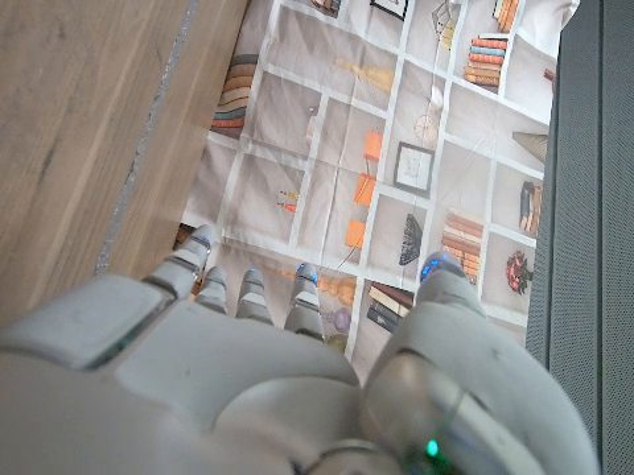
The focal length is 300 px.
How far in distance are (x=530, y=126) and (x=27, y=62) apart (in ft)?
3.240

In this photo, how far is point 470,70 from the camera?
31.04 inches

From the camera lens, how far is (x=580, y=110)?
1.485m

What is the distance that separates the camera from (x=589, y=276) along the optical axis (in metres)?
1.286

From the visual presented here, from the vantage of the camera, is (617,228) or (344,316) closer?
(344,316)

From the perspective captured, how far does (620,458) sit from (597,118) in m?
1.277

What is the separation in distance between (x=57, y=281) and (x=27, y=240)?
0.179 ft

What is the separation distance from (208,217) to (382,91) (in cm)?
47.9

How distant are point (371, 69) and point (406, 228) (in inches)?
13.95

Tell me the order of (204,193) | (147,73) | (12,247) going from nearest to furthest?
1. (12,247)
2. (147,73)
3. (204,193)

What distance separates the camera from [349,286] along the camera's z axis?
62.8cm

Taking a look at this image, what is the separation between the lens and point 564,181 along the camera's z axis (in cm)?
145.6

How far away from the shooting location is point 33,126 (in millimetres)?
169

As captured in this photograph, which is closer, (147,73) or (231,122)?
(147,73)

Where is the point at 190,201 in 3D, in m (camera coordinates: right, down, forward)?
(-0.251, -0.066, 0.574)

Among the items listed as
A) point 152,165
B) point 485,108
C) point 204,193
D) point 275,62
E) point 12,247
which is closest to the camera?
point 12,247

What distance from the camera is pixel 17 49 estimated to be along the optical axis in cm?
14.9

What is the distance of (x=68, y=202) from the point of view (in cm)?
21.6

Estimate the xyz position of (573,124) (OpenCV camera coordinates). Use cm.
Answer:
(121.6, -49.3, 149.4)

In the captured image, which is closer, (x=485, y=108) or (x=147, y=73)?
(x=147, y=73)

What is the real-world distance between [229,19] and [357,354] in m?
0.641

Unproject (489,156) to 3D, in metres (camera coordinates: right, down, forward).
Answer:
(0.427, -0.186, 0.770)

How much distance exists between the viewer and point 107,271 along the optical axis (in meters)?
0.308
